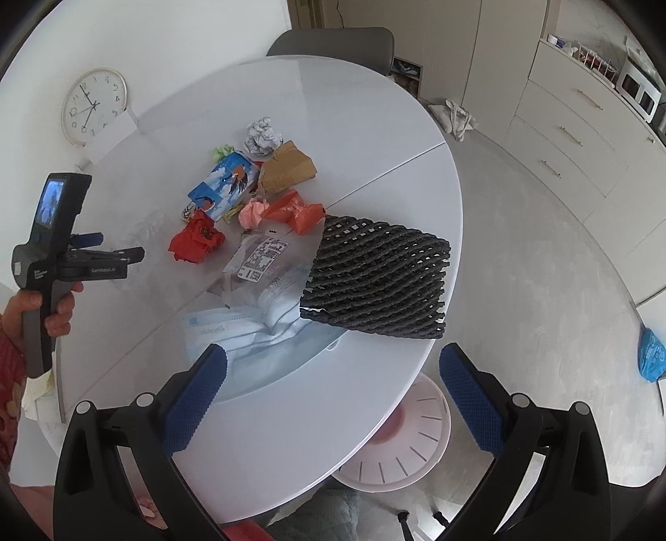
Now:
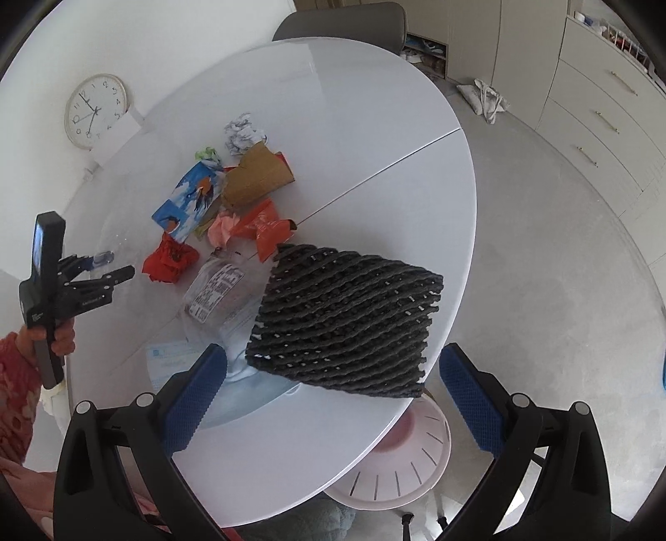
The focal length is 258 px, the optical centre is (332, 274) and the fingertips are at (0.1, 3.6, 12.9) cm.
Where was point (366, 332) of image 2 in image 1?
[400, 282]
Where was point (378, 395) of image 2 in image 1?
[410, 337]
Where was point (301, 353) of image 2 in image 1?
[351, 300]
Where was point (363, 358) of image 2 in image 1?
[399, 303]
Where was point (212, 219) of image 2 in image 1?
[241, 205]
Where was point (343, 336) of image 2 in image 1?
[383, 285]
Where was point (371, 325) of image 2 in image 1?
[403, 276]
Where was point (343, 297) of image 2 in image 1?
[381, 255]
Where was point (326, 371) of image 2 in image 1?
[372, 315]
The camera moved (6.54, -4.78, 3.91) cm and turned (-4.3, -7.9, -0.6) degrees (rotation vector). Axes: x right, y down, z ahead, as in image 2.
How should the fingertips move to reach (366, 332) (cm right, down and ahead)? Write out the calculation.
Same point in image 1: (400, 282)
Lens distortion: small
With the camera's turn undone = (400, 282) rotated by (4.3, 7.9, 0.6) degrees = (440, 263)
Shift in x = 440 - 366 = 74 px
Pixels from centre = 440 - 332 = 108 px
Depth = (focal length * move right - pixels from centre * move ahead) / shift = (258 * 6.54 - 108 * 3.91) / 74 = (1687.32 - 422.28) / 74 = 1265.04 / 74 = 17.1 cm
Right of the camera = (x - centre x) * depth / focal length = (366 - 332) * 17.1 / 258 = 2.3 cm
Down from the camera = (y - centre y) * depth / focal length = (332 - 274) * 17.1 / 258 = 3.8 cm
From the fingertips = (right, down, depth) - fingertips = (2.3, 3.8, 17.1) - (0.1, 3.6, 12.9) = (2.2, 0.2, 4.2) cm
Between the fingers? no
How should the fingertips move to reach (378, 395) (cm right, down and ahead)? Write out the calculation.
Same point in image 1: (410, 337)
Lens distortion: too large to triangulate
Depth ≈ 16.8 cm
Right of the camera ≈ 3.3 cm
Down from the camera ≈ 8.7 cm
From the fingertips = (right, down, depth) - fingertips = (3.3, 8.7, 16.8) - (0.1, 3.6, 12.9) = (3.2, 5.1, 3.9) cm
Between the fingers? no
